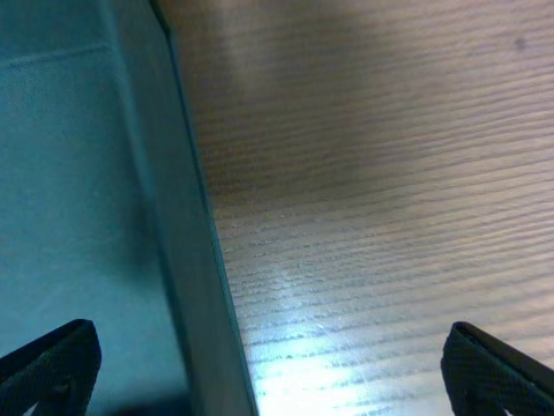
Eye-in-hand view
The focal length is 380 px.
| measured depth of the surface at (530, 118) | 16 cm. |
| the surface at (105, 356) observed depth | 15 cm. |
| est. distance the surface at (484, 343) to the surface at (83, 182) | 14 cm. |
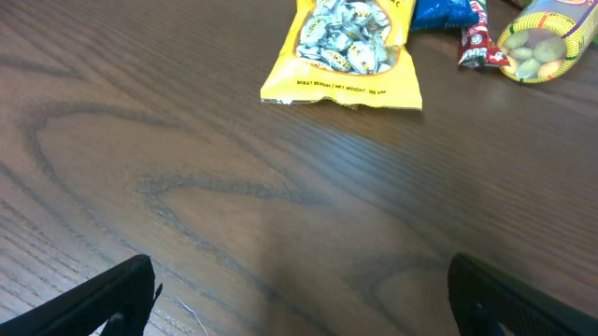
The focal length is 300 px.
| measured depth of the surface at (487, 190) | 21 cm. |
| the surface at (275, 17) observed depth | 26 cm. |
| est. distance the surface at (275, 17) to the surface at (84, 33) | 15 cm. |
